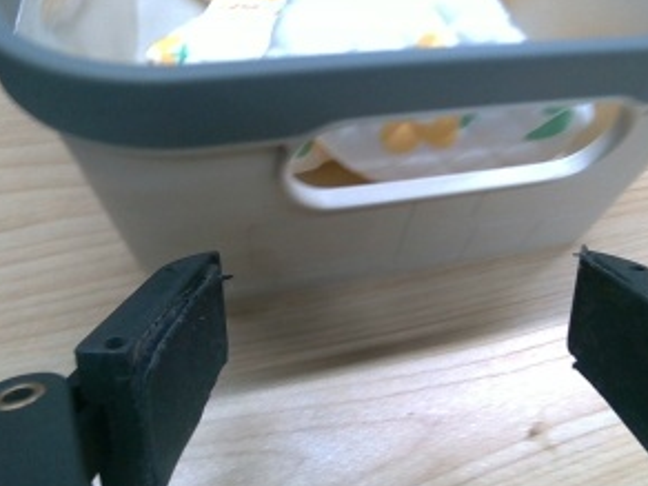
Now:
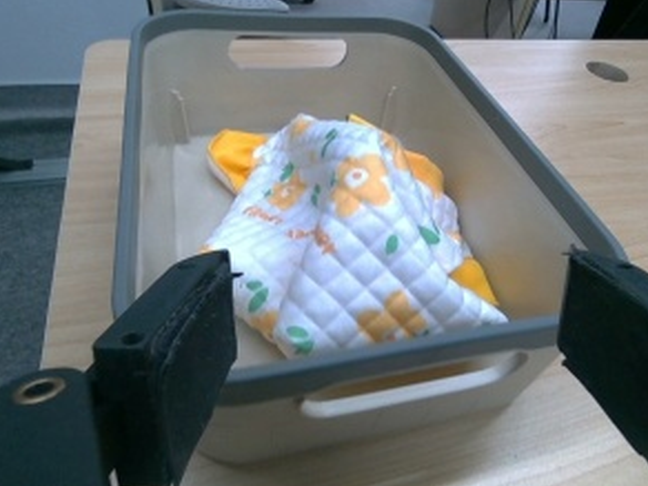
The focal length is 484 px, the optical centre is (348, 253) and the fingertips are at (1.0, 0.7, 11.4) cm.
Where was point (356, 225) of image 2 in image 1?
out of view
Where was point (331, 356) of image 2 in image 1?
[325, 59]
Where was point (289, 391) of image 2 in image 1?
[261, 130]
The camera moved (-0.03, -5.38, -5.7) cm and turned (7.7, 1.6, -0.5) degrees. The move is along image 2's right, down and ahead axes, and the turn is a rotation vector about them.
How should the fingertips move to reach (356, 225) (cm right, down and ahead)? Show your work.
Same point in image 1: out of view, so can't triangulate
Estimated depth ≈ 18.6 cm
Right of the camera = (x - centre x) · depth / focal length = (356 - 348) · 18.6 / 484 = 0.3 cm
Down from the camera = (y - centre y) · depth / focal length = (225 - 253) · 18.6 / 484 = -1.1 cm
From the fingertips = (right, down, depth) - fingertips = (0.3, -1.1, 18.6) - (1.0, 0.7, 11.4) = (-0.7, -1.8, 7.2) cm
If I closed now, would that point be between the fingertips? no
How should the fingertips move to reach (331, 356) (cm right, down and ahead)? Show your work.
Same point in image 1: (325, 59)
Lens distortion: small
Corrected for the turn = (325, 59) rotated by (-7.7, -1.6, 0.5) degrees = (314, 131)
Disparity in y = 131 - 356 = -225 px
Pixels from centre = 131 - 253 = -122 px
Depth = (focal length · move down - pixels from centre · move ahead) / disparity = (484 · (-5.38) - (-122) · (-5.7)) / (-225) = (-2603.92 - 695.4) / (-225) = -3299.32 / (-225) = 14.7 cm
Right of the camera = (x - centre x) · depth / focal length = (331 - 348) · 14.7 / 484 = -0.5 cm
Down from the camera = (y - centre y) · depth / focal length = (356 - 253) · 14.7 / 484 = 3.1 cm
From the fingertips = (right, down, depth) - fingertips = (-0.5, 3.1, 14.7) - (1.0, 0.7, 11.4) = (-1.5, 2.4, 3.3) cm
If I closed now, would that point be between the fingertips? no
